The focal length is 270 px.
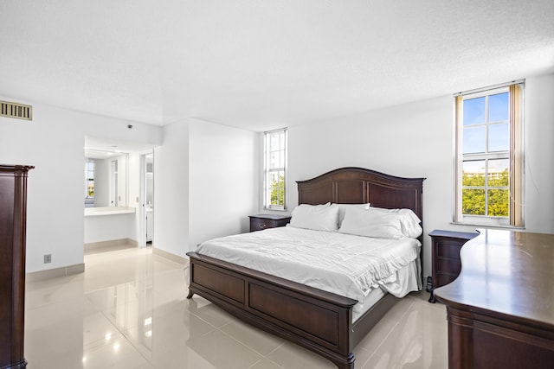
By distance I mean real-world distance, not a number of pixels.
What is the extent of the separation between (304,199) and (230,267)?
2411 mm

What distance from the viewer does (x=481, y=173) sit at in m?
3.39

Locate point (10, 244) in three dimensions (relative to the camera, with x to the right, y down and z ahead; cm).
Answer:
(-171, 39, 171)

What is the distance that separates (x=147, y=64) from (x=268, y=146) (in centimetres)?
333

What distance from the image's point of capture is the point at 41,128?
3.85 meters

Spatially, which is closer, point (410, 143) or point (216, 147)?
point (410, 143)

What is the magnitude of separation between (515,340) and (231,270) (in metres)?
2.27

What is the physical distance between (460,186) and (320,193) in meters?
2.01

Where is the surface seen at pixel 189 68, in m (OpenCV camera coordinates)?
(-0.90, -1.19, 2.74)

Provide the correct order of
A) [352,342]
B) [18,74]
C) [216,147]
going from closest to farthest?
[352,342], [18,74], [216,147]

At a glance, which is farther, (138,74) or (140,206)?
(140,206)

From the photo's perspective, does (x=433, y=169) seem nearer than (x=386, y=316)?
No

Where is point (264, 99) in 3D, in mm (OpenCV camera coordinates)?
(-176, -1187, 3725)

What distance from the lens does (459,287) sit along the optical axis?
3.46 ft

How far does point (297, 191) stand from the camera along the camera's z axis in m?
5.10

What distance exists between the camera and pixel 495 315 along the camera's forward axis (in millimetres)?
840

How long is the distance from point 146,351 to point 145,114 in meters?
3.56

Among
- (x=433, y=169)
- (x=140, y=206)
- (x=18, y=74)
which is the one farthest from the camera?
(x=140, y=206)

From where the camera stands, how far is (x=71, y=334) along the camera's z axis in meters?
2.43

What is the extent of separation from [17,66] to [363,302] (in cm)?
399

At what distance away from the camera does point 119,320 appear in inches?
107

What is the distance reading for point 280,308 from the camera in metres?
2.30

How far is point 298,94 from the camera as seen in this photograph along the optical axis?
11.5 feet
